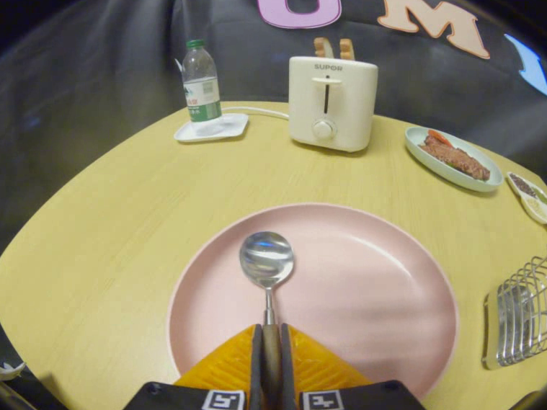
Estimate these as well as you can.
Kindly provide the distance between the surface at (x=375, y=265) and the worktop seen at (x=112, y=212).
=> approximately 12.9 inches
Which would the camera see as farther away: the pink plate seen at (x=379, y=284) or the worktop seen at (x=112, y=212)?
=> the worktop
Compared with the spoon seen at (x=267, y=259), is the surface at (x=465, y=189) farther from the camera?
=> yes
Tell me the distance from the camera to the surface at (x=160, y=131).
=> approximately 19.4 inches
